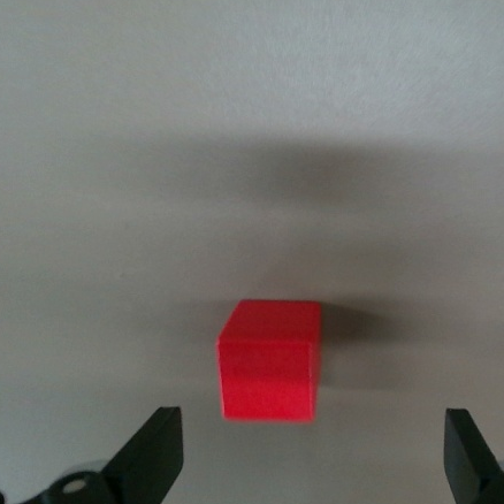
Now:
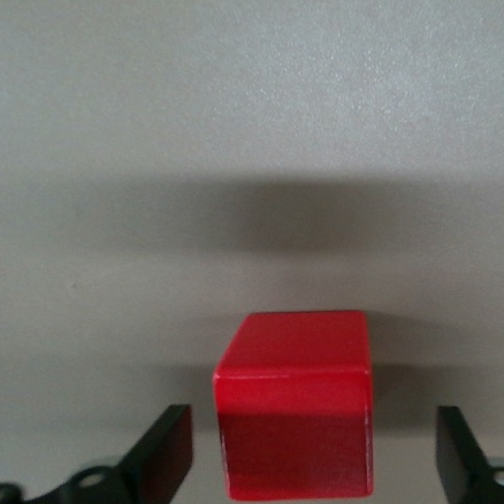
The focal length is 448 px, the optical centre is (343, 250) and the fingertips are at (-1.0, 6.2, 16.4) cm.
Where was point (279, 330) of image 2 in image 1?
[260, 310]
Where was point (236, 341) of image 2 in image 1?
[231, 320]
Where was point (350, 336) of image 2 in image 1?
[309, 321]
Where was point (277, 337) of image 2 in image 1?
[259, 315]
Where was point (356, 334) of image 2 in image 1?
[313, 319]
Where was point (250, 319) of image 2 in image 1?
[241, 304]
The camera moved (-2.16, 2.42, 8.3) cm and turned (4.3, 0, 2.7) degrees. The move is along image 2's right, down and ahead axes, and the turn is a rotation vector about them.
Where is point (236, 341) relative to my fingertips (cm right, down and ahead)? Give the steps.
In image 1: (231, 320)
Lens distortion: small, but the point shifts too little to triangulate reliably
Depth ≈ 14.9 cm
Right of the camera = (x − centre x) × depth ÷ focal length = (236 − 343) × 14.9 ÷ 448 = -3.6 cm
Down from the camera = (y − centre y) × depth ÷ focal length = (341 − 250) × 14.9 ÷ 448 = 3.0 cm
From the fingertips = (right, down, depth) − fingertips = (-3.6, 3.0, 14.9) − (-1.0, 6.2, 16.4) = (-2.6, -3.2, -1.5) cm
Would the fingertips close on that exact spot? no
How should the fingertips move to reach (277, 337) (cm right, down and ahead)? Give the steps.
In image 1: (259, 315)
Lens distortion: small, but the point shifts too little to triangulate reliably
Depth ≈ 15.0 cm
Right of the camera = (x − centre x) × depth ÷ focal length = (277 − 343) × 15.0 ÷ 448 = -2.2 cm
Down from the camera = (y − centre y) × depth ÷ focal length = (337 − 250) × 15.0 ÷ 448 = 2.9 cm
From the fingertips = (right, down, depth) − fingertips = (-2.2, 2.9, 15.0) − (-1.0, 6.2, 16.4) = (-1.2, -3.3, -1.4) cm
Would the fingertips close on that exact spot? no
